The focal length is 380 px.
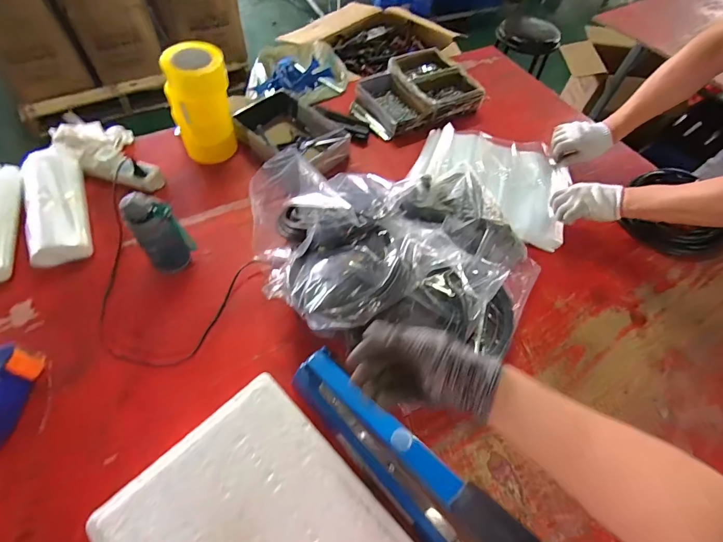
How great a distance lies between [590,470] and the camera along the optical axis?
0.988 ft

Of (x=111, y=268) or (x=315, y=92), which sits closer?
(x=111, y=268)

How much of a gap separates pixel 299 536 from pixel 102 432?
34.0cm

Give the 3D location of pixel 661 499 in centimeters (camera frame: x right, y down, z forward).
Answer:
(22.5, 17.1, 28.3)

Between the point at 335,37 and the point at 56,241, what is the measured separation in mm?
1112

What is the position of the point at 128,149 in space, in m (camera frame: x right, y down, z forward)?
(-0.540, -0.281, 0.873)

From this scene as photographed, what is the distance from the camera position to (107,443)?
0.565 metres

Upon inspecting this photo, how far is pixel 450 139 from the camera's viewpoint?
962 millimetres

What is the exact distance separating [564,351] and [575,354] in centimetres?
2.0

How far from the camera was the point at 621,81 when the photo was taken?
1.681m

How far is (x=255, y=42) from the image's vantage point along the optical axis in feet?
7.109

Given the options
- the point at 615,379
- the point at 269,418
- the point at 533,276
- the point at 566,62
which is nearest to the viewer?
the point at 269,418

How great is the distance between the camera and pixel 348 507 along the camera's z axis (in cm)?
49.6

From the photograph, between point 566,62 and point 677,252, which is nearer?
point 677,252

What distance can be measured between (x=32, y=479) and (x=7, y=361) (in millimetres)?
170

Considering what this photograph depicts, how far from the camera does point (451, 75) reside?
3.571ft

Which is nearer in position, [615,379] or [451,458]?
[451,458]

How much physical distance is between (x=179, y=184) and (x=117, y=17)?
1.277 metres

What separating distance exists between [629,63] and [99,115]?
7.611 ft

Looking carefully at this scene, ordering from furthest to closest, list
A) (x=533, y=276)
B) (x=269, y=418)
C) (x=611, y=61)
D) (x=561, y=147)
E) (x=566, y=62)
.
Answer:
(x=566, y=62) > (x=611, y=61) > (x=561, y=147) > (x=533, y=276) > (x=269, y=418)

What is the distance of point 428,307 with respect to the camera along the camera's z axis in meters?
0.634

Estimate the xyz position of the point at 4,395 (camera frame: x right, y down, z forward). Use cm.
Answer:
(-51.4, 17.9, 54.4)

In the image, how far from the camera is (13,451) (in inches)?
21.29
